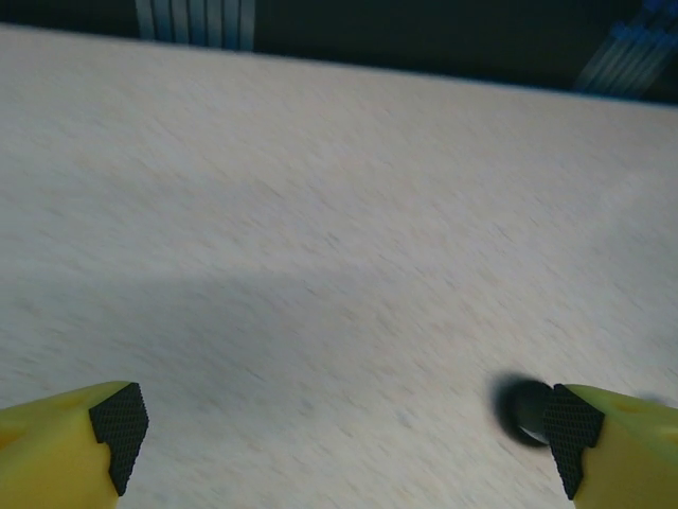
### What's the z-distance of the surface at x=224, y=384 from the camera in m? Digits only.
0.261

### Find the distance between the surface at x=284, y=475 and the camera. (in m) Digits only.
0.239

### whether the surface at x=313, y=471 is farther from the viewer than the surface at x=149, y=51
No.

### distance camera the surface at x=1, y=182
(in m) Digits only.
0.309

